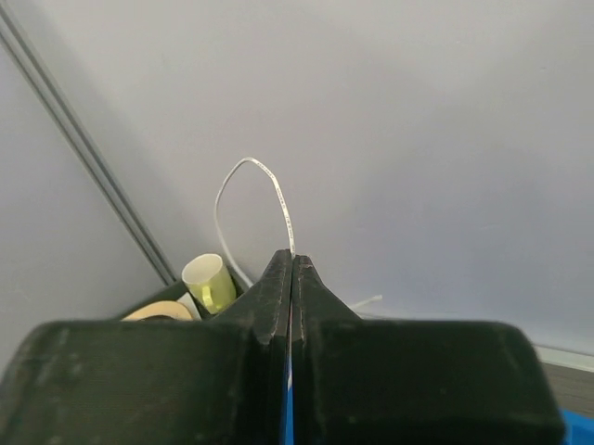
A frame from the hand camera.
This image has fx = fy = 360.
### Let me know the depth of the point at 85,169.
About 27.0 inches.

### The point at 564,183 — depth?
About 15.2 inches.

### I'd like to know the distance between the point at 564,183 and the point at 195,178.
About 20.7 inches.

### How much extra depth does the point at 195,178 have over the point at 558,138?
About 10.5 inches.

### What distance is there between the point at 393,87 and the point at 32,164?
About 23.3 inches.

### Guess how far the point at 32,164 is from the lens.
About 23.9 inches.

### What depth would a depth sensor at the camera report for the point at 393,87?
About 15.7 inches.

